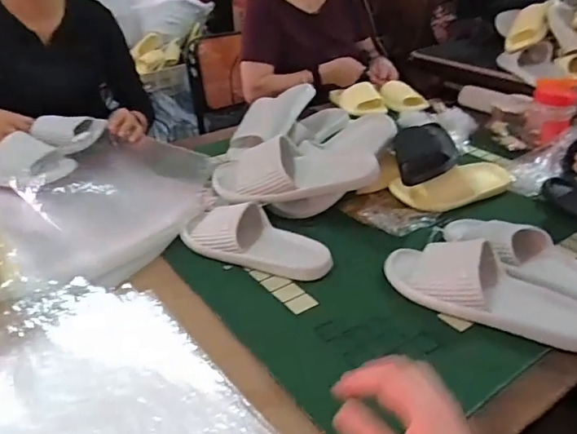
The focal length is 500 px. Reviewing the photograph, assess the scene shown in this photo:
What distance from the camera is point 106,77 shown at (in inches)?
54.11

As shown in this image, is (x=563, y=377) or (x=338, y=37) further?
(x=338, y=37)

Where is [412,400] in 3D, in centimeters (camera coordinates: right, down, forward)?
(10.3, 15.1, 41.1)

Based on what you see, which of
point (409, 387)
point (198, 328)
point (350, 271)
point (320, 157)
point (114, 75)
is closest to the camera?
point (409, 387)

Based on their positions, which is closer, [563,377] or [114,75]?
[563,377]

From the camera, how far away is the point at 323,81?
1.582 metres

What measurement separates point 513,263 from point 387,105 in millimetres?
869

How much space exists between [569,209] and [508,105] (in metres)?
0.525

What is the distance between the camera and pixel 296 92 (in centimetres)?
110.1

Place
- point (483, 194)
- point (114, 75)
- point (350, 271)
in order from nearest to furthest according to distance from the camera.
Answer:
1. point (350, 271)
2. point (483, 194)
3. point (114, 75)

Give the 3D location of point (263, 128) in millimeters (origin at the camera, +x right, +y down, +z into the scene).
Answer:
(-52, -185, 1042)

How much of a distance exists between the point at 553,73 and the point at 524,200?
681 mm

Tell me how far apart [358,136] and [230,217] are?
1.129ft

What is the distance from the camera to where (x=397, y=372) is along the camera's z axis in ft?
1.424

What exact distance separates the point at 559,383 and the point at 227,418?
0.397m

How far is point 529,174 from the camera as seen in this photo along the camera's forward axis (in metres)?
1.097

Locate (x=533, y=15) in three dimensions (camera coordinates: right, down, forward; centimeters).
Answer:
(69.7, -57.2, 141.7)

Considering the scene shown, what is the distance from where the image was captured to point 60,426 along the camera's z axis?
49.7cm

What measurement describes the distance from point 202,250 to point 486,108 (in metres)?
1.001

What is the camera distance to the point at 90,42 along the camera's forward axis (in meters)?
1.317

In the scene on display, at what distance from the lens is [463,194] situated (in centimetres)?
98.2

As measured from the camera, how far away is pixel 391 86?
1516 mm

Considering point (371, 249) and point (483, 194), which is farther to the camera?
point (483, 194)
